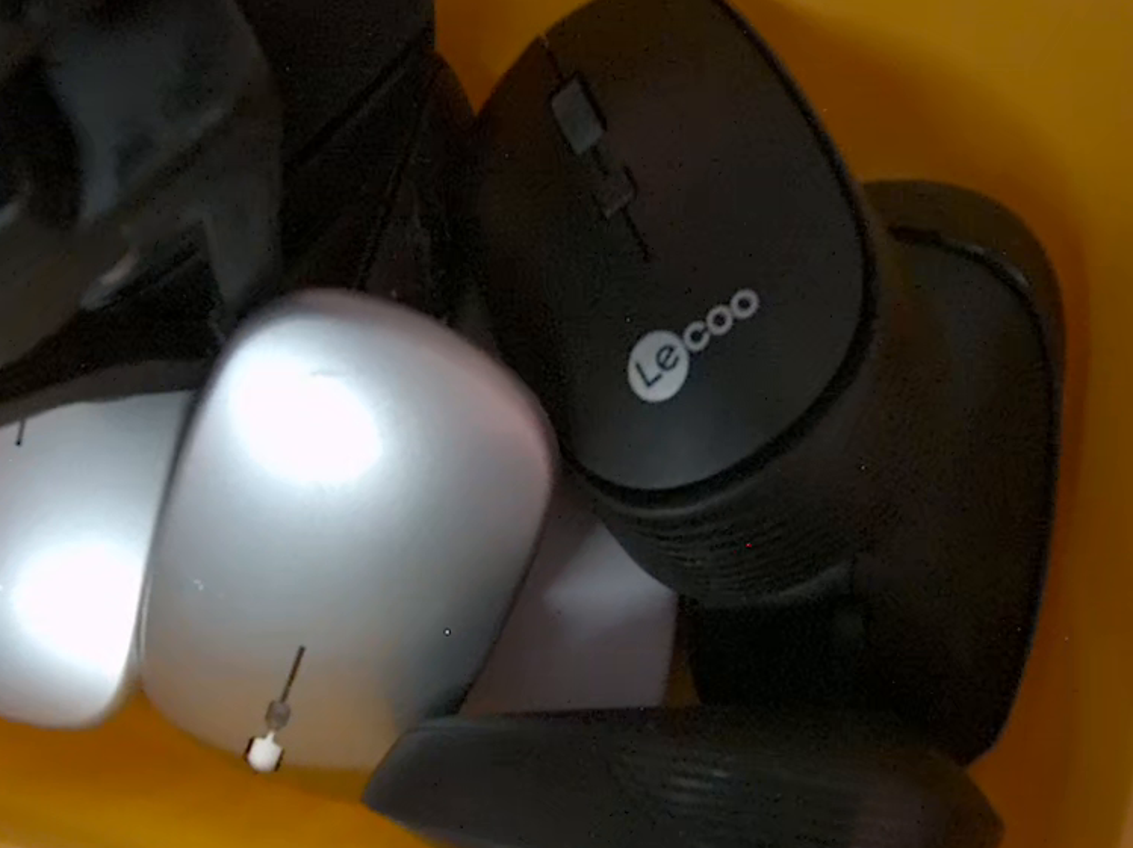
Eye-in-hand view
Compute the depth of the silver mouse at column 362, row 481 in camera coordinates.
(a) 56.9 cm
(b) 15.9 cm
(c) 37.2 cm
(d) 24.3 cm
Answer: (b) 15.9 cm
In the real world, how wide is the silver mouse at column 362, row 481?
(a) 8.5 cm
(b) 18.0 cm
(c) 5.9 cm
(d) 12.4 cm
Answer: (c) 5.9 cm
